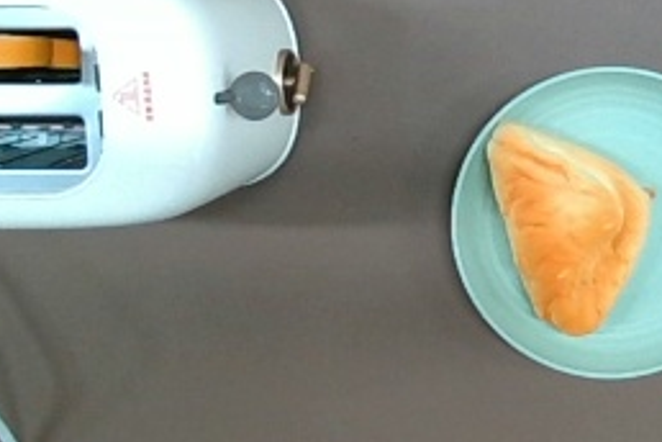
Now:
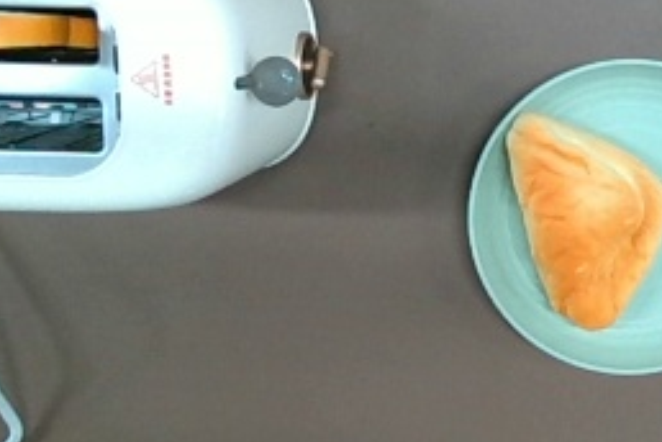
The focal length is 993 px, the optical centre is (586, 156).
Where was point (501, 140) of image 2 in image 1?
[481, 150]
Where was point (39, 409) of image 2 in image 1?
[35, 429]
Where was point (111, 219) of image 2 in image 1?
[102, 238]
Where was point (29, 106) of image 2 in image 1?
[17, 128]
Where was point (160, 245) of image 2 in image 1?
[150, 262]
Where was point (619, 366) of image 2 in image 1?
[604, 370]
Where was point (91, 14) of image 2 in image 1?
[72, 35]
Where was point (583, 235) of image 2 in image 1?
[564, 241]
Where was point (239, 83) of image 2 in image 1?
[218, 98]
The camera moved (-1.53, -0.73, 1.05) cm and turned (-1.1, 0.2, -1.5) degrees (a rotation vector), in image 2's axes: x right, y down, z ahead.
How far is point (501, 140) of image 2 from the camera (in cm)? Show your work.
In image 1: (481, 150)
Lens distortion: small
With the camera's turn undone = (481, 150) rotated by (1.1, -0.2, 1.5) degrees = (478, 128)
Disparity in x = 478 - 501 = -23 px
Pixels from centre = 478 - 586 = -108 px
Depth = (focal length × move right - pixels from centre × move ahead) / disparity = (993 × (-1.53) - (-108) × 1.05) / (-23) = (-1519.29 - (-113.4)) / (-23) = -1405.89 / (-23) = 61.1 cm
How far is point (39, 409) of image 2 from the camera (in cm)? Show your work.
In image 1: (35, 429)
Lens distortion: too large to triangulate
Estimated depth ≈ 65.1 cm
